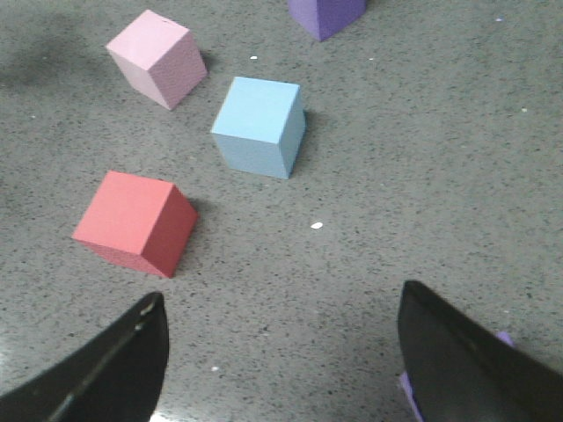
Which side, right or left, should the arm veer to avoid clipping the pink cube at [155, 52]?
right
In a horizontally flipped copy of this image, which side of the smoother blue block at [259, 127] would the pink cube at [155, 52] be on, left or right?
right
